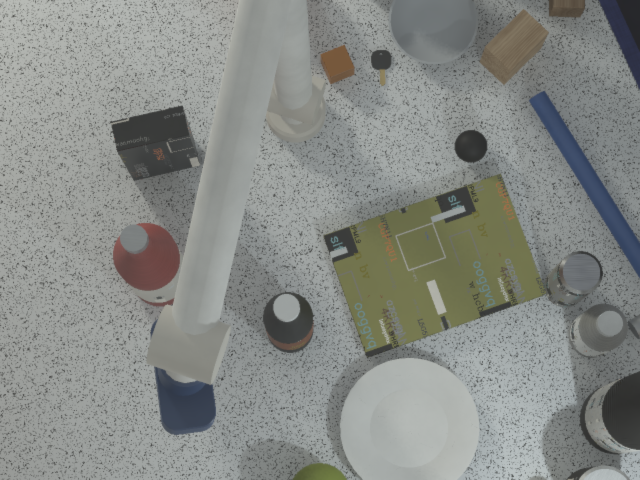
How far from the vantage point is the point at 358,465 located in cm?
194.3

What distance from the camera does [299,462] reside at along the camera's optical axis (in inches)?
77.17

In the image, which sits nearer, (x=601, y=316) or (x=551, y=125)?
(x=601, y=316)

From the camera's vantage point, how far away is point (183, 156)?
1.954 meters

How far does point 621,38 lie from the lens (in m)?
2.766

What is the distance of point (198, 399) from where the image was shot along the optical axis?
1597 millimetres

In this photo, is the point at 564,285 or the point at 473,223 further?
the point at 473,223

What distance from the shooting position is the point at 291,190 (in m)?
2.020

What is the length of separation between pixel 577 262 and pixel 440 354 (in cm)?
22.8

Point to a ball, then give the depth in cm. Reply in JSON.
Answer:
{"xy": [471, 146], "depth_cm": 198.6}

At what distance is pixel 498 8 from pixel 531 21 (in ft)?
0.287

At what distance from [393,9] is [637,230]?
43.1 centimetres

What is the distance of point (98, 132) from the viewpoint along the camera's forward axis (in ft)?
6.669

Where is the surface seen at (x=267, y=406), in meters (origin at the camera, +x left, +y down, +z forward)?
(0.067, 0.212, 1.972)

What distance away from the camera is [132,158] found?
6.244ft

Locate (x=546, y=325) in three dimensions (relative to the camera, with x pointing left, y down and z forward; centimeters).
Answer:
(-29.1, 11.0, 199.0)

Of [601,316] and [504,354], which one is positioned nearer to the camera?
[601,316]

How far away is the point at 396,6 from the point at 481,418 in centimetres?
55.0
